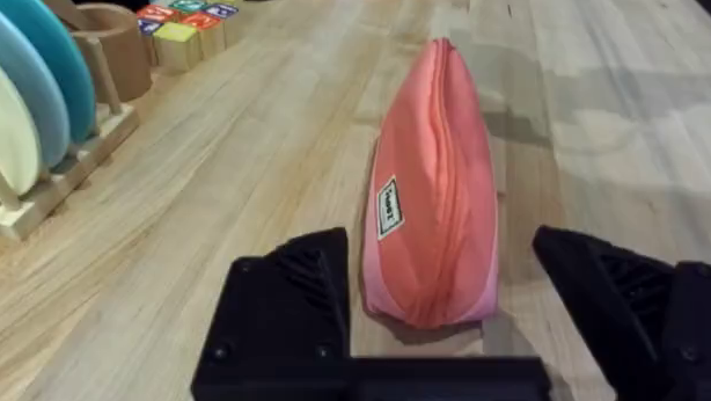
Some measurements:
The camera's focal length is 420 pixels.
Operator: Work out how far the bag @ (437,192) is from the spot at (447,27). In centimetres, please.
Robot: That's roughly 41.6 centimetres.
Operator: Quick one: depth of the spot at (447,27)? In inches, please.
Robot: It's 21.5 inches away.
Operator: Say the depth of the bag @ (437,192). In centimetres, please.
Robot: Close to 20.1 centimetres.
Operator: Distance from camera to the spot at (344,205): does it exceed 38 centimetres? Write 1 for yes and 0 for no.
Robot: 0
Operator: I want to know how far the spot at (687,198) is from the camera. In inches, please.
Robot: That's 14.3 inches.
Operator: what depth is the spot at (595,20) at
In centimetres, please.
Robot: I'd estimate 63.7 centimetres.
